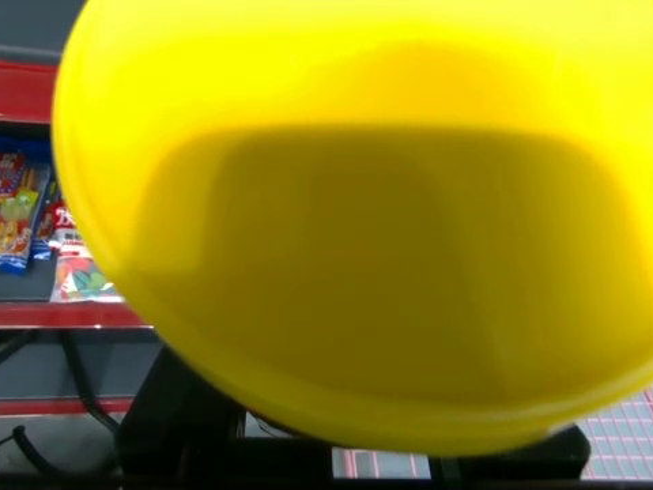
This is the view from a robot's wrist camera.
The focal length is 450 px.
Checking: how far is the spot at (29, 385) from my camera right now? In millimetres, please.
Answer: ~893 mm.
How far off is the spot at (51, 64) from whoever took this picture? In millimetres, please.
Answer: ~287 mm.
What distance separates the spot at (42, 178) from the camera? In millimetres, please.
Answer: ~664 mm.
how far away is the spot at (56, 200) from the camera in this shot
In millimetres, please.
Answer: ~657 mm.
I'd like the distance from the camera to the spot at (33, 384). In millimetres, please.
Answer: ~895 mm.
